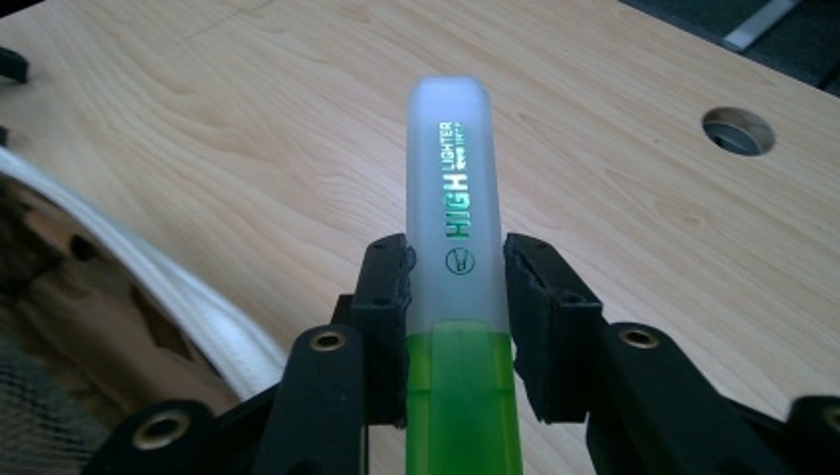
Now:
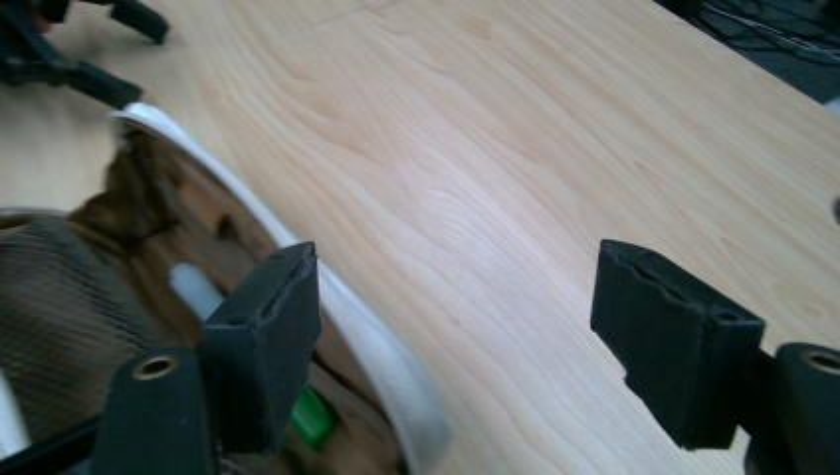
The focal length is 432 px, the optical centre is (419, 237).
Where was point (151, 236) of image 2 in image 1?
[37, 277]
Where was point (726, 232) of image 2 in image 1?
[609, 163]
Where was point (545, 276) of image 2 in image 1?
hidden
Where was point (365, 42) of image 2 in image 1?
[244, 45]
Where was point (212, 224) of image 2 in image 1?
[66, 247]
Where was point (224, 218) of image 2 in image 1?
[76, 239]
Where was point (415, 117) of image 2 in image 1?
[301, 110]
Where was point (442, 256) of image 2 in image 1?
[341, 238]
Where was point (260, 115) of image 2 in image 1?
[144, 137]
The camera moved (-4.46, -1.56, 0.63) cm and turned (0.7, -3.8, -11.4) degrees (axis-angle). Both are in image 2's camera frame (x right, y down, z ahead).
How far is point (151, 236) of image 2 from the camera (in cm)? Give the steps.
Match in image 1: (37, 277)
Lens distortion: small
Without the rotation = (37, 277) rotated by (-0.7, 3.8, 11.4) degrees = (84, 210)
Disparity in x = 84 - 151 = -67 px
Pixels from centre = 84 - 419 = -335 px
Depth = (focal length * move right - pixels from centre * move ahead) / disparity = (432 * (-4.46) - (-335) * 0.63) / (-67) = (-1926.72 - (-211.05)) / (-67) = -1715.67 / (-67) = 25.6 cm
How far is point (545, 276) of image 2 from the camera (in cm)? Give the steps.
Match in image 1: hidden, so can't triangulate
Depth: about 26.1 cm
